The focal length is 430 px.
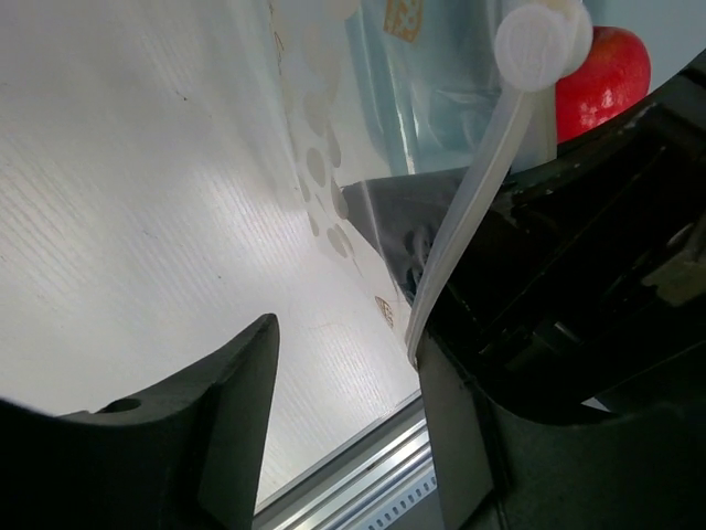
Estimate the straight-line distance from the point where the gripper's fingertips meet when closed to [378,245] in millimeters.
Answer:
31

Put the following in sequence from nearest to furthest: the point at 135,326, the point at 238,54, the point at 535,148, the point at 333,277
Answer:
the point at 535,148 → the point at 238,54 → the point at 135,326 → the point at 333,277

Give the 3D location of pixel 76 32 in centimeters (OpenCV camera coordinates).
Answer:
(-12.6, -10.7, 19.3)

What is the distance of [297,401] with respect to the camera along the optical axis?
1.164 feet

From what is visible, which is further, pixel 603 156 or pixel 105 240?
pixel 105 240

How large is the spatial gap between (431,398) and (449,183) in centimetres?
6.0

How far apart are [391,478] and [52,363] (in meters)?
0.35

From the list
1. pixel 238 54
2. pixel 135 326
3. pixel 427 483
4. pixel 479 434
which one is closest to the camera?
pixel 479 434

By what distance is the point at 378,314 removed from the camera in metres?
0.36

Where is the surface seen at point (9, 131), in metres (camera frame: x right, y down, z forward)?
(-0.160, -0.063, 0.197)

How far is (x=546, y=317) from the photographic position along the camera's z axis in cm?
10.0

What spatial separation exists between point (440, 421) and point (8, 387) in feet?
0.86

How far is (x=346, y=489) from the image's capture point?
43.7 cm

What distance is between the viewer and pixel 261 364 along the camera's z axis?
0.11 metres

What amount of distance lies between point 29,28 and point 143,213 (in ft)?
0.31

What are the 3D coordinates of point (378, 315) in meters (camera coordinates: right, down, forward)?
(0.020, 0.038, 0.356)

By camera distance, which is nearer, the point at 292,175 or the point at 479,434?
the point at 479,434

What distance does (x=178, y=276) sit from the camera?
0.863ft

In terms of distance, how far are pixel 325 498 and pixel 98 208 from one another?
1.138ft

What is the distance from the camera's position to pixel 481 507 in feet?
0.24

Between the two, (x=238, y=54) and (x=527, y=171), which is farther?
(x=238, y=54)

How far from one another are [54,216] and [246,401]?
0.19m

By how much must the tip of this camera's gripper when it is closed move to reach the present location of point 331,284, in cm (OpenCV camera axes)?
(-1.5, -0.8, 17.1)

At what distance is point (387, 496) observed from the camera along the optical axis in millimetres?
479

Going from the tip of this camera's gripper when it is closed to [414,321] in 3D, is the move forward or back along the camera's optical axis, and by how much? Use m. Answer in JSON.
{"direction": "back", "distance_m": 0.023}

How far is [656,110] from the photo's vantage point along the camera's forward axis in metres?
0.07

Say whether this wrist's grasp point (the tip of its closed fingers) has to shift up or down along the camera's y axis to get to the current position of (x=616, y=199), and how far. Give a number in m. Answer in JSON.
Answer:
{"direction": "up", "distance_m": 0.032}
